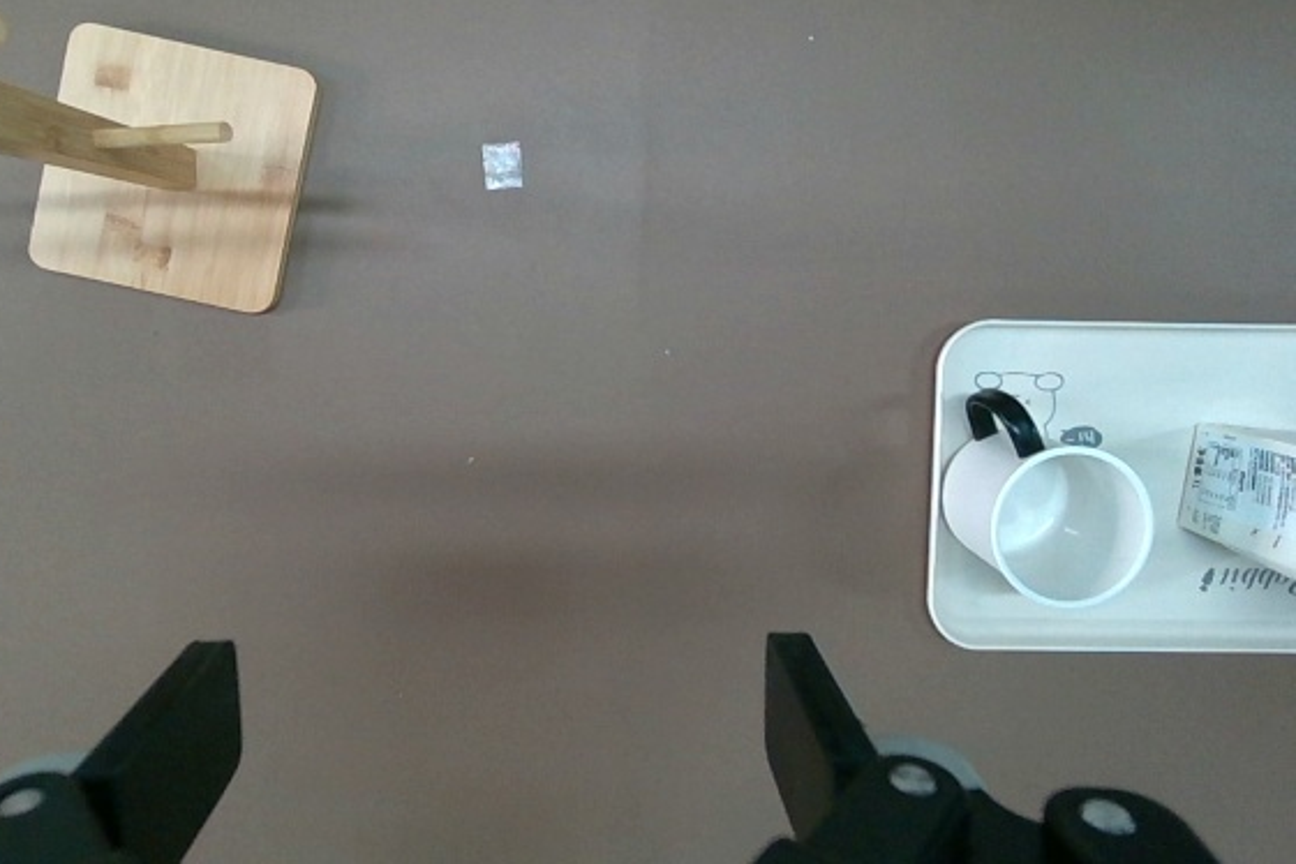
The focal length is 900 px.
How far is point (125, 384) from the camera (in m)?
0.585
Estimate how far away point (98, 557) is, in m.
0.590
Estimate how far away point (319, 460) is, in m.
0.589
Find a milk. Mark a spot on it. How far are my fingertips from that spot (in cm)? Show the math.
Where the fingertips would meet: pixel (507, 658), depth ~ 16.4 cm
Milk: pixel (1241, 495), depth ~ 56.3 cm
Forward = object depth - fingertip depth = 56.3 - 16.4 = 39.9 cm
Right of the fingertips ~ 44.1 cm
Down from the fingertips ~ 4.9 cm
Total distance = sqrt(forward**2 + right**2 + down**2) = sqrt(39.9**2 + 44.1**2 + 4.9**2) = 59.7 cm
